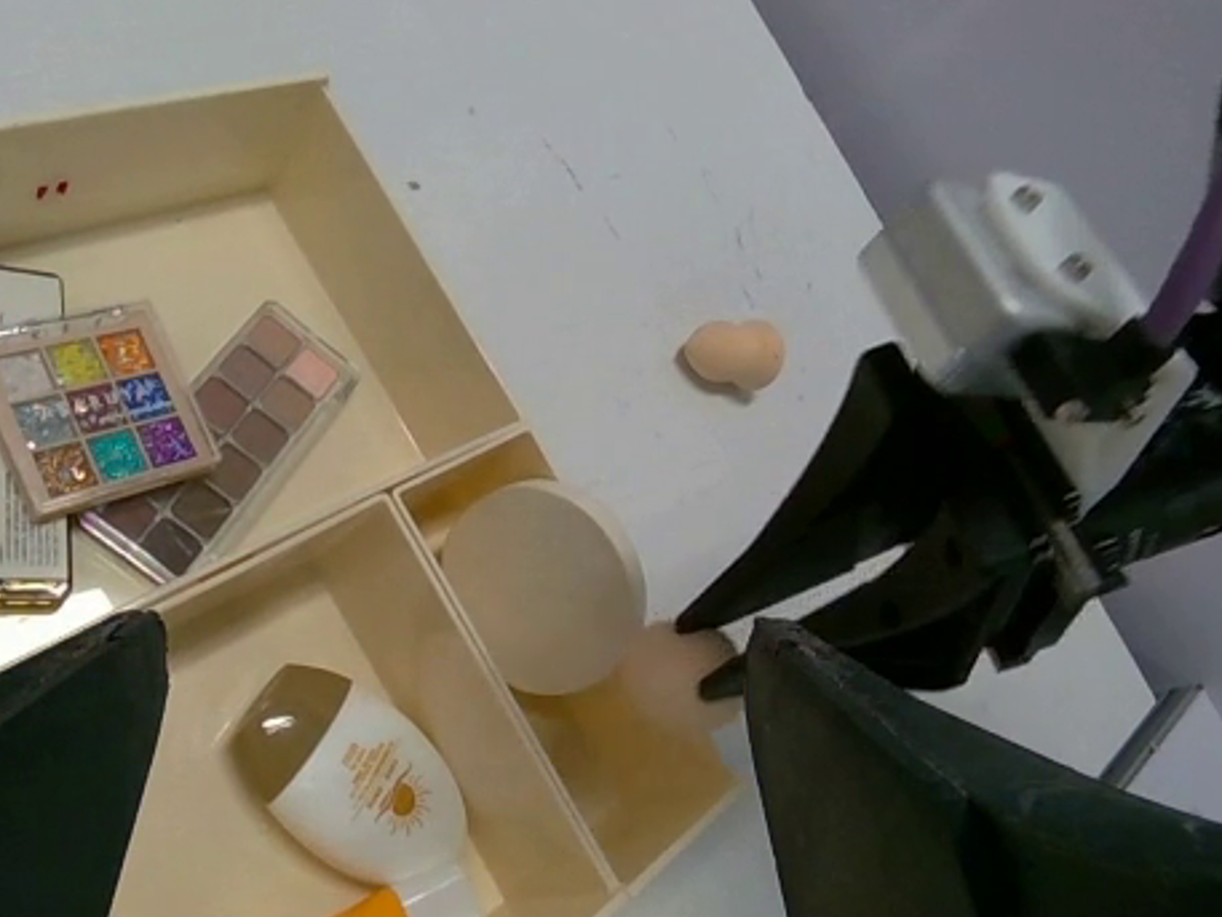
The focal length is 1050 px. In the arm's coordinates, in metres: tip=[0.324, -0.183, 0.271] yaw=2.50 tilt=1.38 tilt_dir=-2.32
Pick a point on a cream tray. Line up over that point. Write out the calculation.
Cream tray: at (201, 207)
Going straight down, the gripper lands at: (76, 862)
Gap right in the image ≈ 0.002 m
Gap up in the image ≈ 0.273 m
Image right, in the arm's axes = (cos(yaw), sin(yaw)) = (cos(2.50), sin(2.50)) = (-0.801, 0.598)
Image up, in the arm's axes = (-sin(yaw), cos(yaw)) = (-0.598, -0.801)
Move = gap right * image right + gap up * image up = 0.002 * (-0.801, 0.598) + 0.273 * (-0.598, -0.801) = (-0.165, -0.217) m
Goal = tip + move = (0.324, -0.183) + (-0.165, -0.217) = (0.159, -0.400) m
Length of the move = sqrt((-0.165)^2 + (-0.217)^2) = 0.273 m
Lined up before moving (within 0.02 m)? 0.273 >= 0.02, so no
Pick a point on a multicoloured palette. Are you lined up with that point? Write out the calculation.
Multicoloured palette: at (94, 421)
Going straight down, the gripper lands at: (76, 862)
Gap right in the image ≈ -0.025 m
Gap up in the image ≈ 0.149 m
Image right, in the arm's axes = (cos(yaw), sin(yaw)) = (cos(2.50), sin(2.50)) = (-0.801, 0.598)
Image up, in the arm's axes = (-sin(yaw), cos(yaw)) = (-0.598, -0.801)
Move = gap right * image right + gap up * image up = -0.025 * (-0.801, 0.598) + 0.149 * (-0.598, -0.801) = (-0.069, -0.134) m
Goal = tip + move = (0.324, -0.183) + (-0.069, -0.134) = (0.255, -0.317) m
Length of the move = sqrt((-0.069)^2 + (-0.134)^2) = 0.151 m
Lined up (within 0.02 m)? 0.151 >= 0.02, so no
